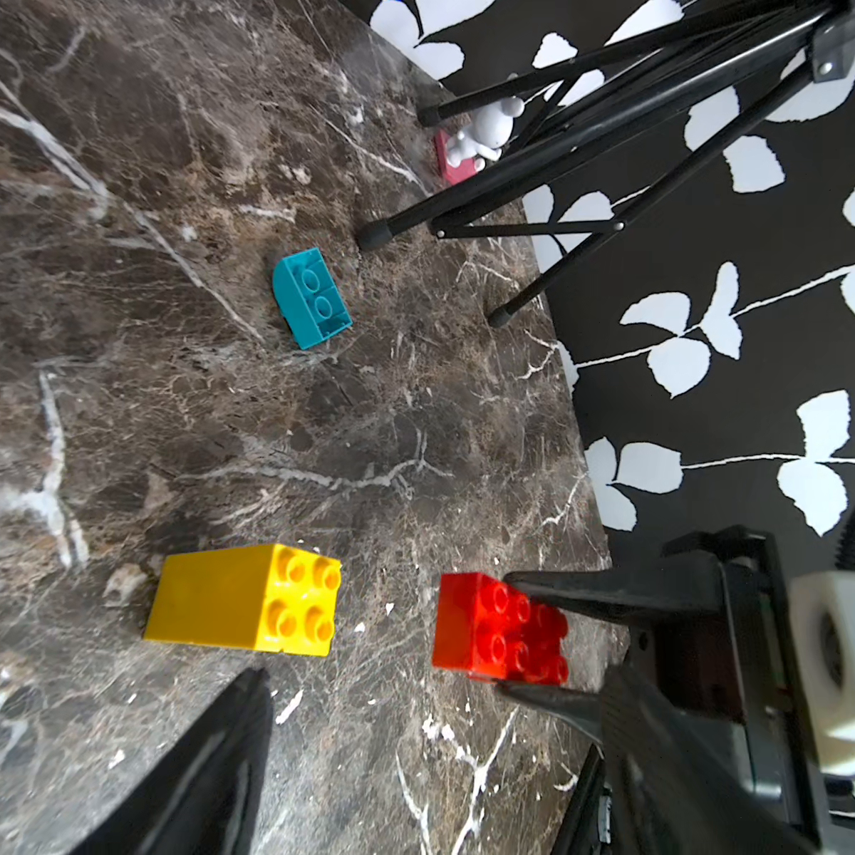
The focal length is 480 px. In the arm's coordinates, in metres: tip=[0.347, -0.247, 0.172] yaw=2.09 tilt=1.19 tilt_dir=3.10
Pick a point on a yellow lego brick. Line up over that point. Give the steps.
Yellow lego brick: at (253, 598)
Where the gripper would land: (100, 670)
Gap right in the image: about 0.013 m
Gap up in the image: about 0.021 m
Image right, in the arm's axes = (cos(yaw), sin(yaw)) = (cos(2.09), sin(2.09)) = (-0.496, 0.868)
Image up, in the arm's axes = (-sin(yaw), cos(yaw)) = (-0.868, -0.496)
Move = gap right * image right + gap up * image up = 0.013 * (-0.496, 0.868) + 0.021 * (-0.868, -0.496) = (-0.025, 0.001) m
Target = tip + move = (0.347, -0.247) + (-0.025, 0.001) = (0.322, -0.246) m
Distance to move = sqrt((-0.025)^2 + 0.001^2) = 0.025 m
Lined up to begin with (within 0.02 m)? 0.025 >= 0.02, so no
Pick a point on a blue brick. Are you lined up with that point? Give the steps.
Blue brick: at (315, 313)
Where the gripper would land: (100, 670)
Gap right in the image: about 0.060 m
Gap up in the image: about 0.175 m
Image right, in the arm's axes = (cos(yaw), sin(yaw)) = (cos(2.09), sin(2.09)) = (-0.496, 0.868)
Image up, in the arm's axes = (-sin(yaw), cos(yaw)) = (-0.868, -0.496)
Move = gap right * image right + gap up * image up = 0.060 * (-0.496, 0.868) + 0.175 * (-0.868, -0.496) = (-0.182, -0.035) m
Target = tip + move = (0.347, -0.247) + (-0.182, -0.035) = (0.165, -0.282) m
Distance to move = sqrt((-0.182)^2 + (-0.035)^2) = 0.185 m
Lined up (within 0.02 m)? 0.185 >= 0.02, so no
